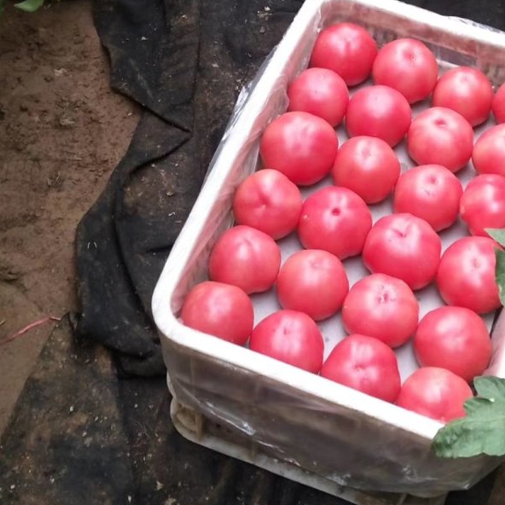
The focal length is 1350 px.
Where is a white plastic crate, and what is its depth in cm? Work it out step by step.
Position in the image: (291, 394)
Endpoints: (291, 478), (403, 4)
Size in the image = √((403 - 291)² + (478 - 4)²) = 487 px
Real size ≈ 52.5 cm
Depth = focal length · real size / size in the image = 1350 · 52.5 / 487 = 145.5 cm
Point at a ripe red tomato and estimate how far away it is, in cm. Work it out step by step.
Position in the image: (364, 367)
Endpoints: (331, 351), (399, 383)
Size in the image = √((399 - 331)² + (383 - 351)²) = 75 px
Real size ≈ 7.9 cm
Depth = focal length · real size / size in the image = 1350 · 7.9 / 75 = 142.2 cm
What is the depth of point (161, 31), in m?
1.955
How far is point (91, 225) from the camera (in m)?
1.707
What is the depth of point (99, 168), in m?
1.801
